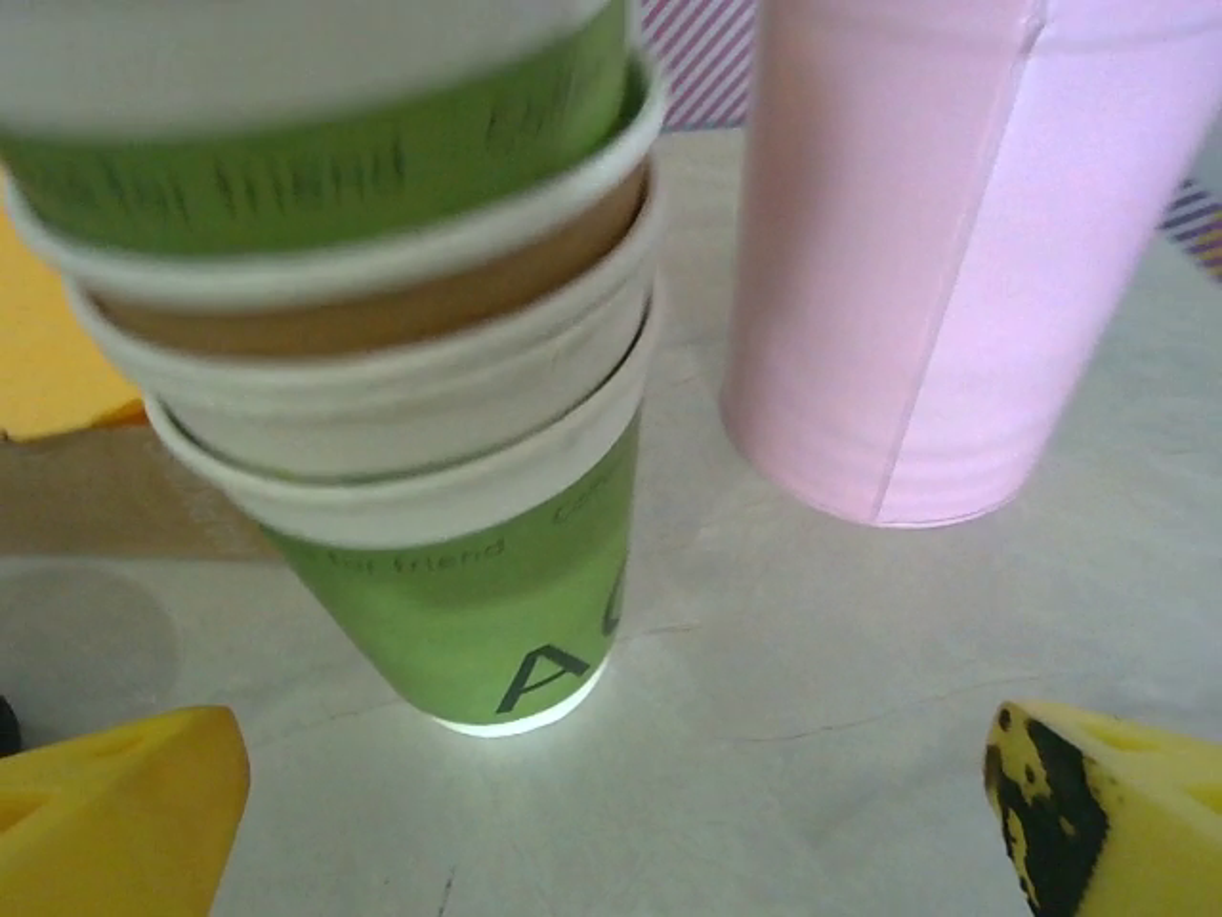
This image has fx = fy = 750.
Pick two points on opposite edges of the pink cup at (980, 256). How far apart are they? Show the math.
True size ≈ 9.1 cm
Edge pixels: (743, 233), (1131, 271)
Apparent size = √((1131 − 743)² + (271 − 233)²) = 390 px
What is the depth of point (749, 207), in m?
0.199
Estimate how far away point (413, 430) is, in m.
0.098
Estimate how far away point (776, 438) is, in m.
0.228
